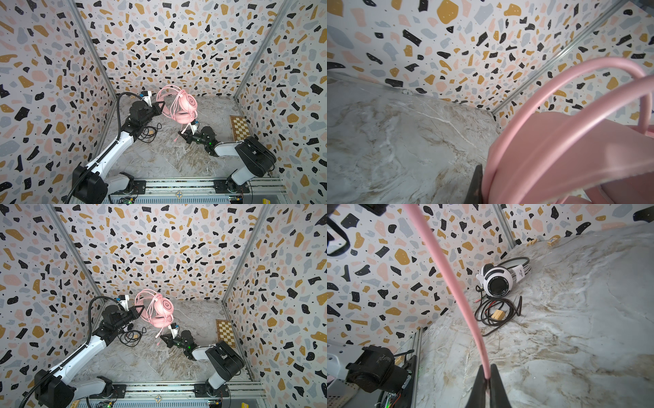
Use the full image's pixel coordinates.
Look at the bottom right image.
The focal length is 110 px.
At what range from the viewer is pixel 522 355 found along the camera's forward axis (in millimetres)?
229

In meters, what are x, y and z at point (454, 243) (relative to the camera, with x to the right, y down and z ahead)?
(-0.178, -0.307, 0.613)

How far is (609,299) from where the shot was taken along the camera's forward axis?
211 mm

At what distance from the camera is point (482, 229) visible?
650mm

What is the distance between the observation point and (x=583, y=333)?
0.197 metres

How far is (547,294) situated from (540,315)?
64 mm

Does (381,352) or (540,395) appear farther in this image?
(381,352)

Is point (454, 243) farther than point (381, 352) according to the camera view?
Yes

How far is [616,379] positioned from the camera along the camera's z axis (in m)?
0.144

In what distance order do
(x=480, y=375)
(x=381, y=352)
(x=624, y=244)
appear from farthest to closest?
1. (x=381, y=352)
2. (x=624, y=244)
3. (x=480, y=375)

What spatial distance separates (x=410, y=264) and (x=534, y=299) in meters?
0.586

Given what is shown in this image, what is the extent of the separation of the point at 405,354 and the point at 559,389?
1.538 feet

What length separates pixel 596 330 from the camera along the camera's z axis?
19.0cm

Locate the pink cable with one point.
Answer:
(450,274)

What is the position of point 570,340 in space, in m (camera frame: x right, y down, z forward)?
(0.144, 0.058, 0.201)

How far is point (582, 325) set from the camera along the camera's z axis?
205mm

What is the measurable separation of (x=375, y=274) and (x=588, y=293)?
77.3 cm

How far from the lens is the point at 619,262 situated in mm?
247

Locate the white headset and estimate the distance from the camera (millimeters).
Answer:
(496, 282), 355 millimeters
